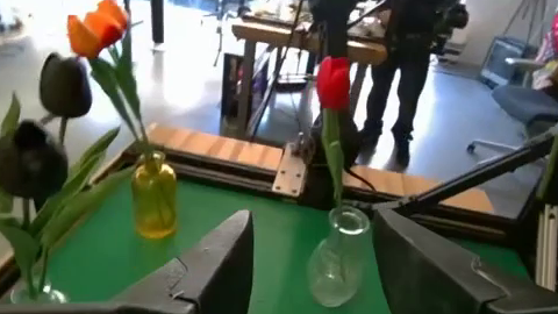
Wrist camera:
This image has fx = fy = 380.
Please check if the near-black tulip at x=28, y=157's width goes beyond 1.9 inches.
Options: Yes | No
No
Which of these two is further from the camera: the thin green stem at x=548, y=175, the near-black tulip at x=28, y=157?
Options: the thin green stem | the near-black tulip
the thin green stem
